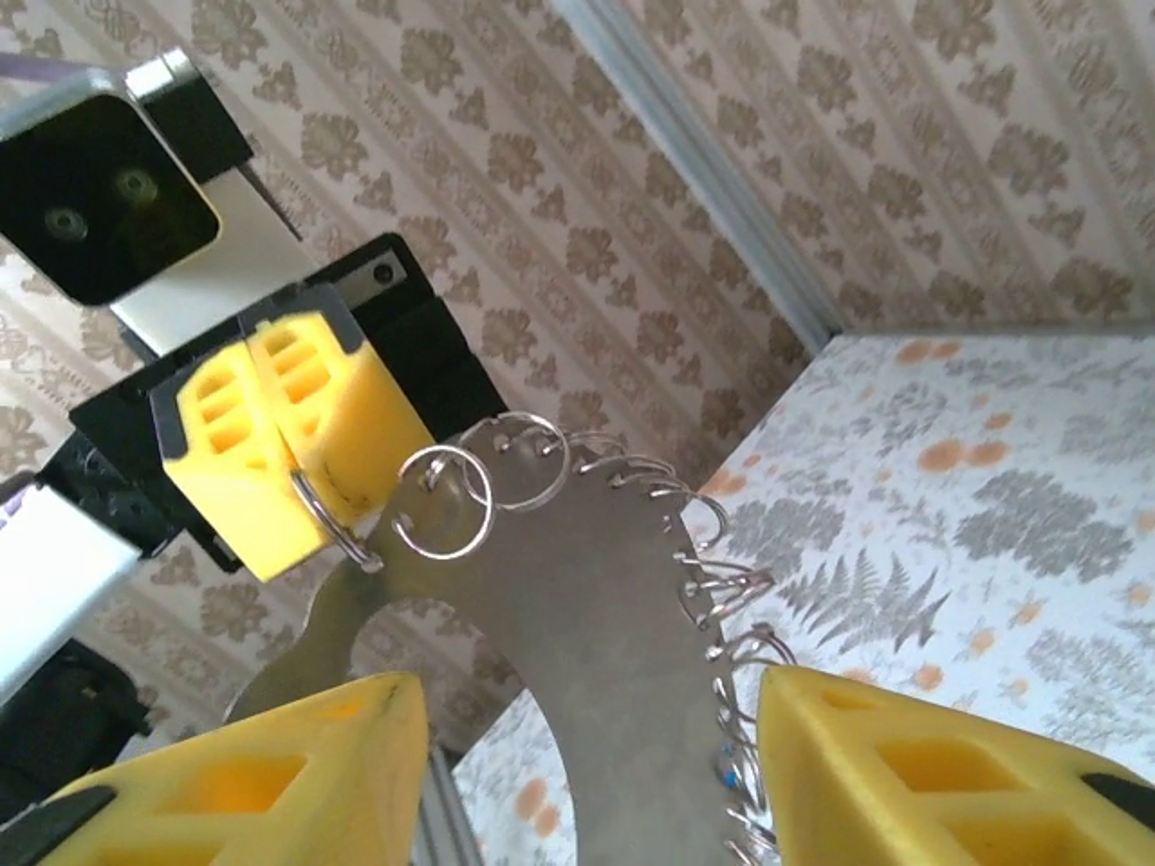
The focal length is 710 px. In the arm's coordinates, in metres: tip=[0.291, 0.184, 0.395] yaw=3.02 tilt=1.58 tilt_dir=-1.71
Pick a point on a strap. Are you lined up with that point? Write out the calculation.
Strap: pixel (596, 596)
Spot straight below the gripper: below the image
Offset right in the image ≈ -0.015 m
Offset up in the image ≈ 0.061 m
Image right, in the arm's axes = (cos(yaw), sin(yaw)) = (cos(3.02), sin(3.02)) = (-0.993, 0.121)
Image up, in the arm's axes = (-sin(yaw), cos(yaw)) = (-0.121, -0.993)
Move = offset right × image right + offset up × image up = -0.015 × (-0.993, 0.121) + 0.061 × (-0.121, -0.993) = (0.008, -0.062) m
New position = tip + move = (0.291, 0.184) + (0.008, -0.062) = (0.299, 0.122) m
Distance to move = √(0.008² + (-0.062)²) = 0.063 m
Lined up (within 0.02 m)? 0.063 ≥ 0.02, so no
